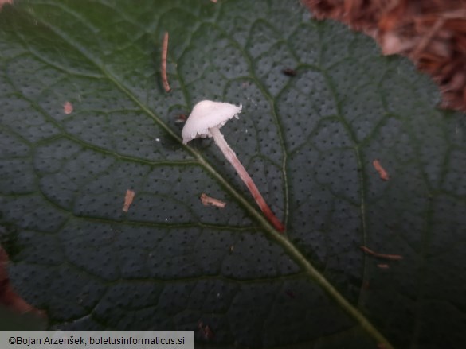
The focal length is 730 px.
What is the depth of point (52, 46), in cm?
15.3
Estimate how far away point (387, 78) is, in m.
0.155
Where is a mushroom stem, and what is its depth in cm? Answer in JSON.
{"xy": [245, 177], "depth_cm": 15.2}
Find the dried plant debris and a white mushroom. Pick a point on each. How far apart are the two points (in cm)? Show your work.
Dried plant debris: pixel (165, 62), depth ≈ 15.6 cm
White mushroom: pixel (210, 127), depth ≈ 14.9 cm
Offset across the image ≈ 1.8 cm
Depth offset = 15.6 - 14.9 = 0.7 cm
Straight-line distance = √(offset across the image² + depth offset²) = √(1.8² + 0.7²) = 1.9 cm
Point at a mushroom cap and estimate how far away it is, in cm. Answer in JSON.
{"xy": [208, 118], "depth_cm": 14.7}
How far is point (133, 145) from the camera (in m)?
0.153
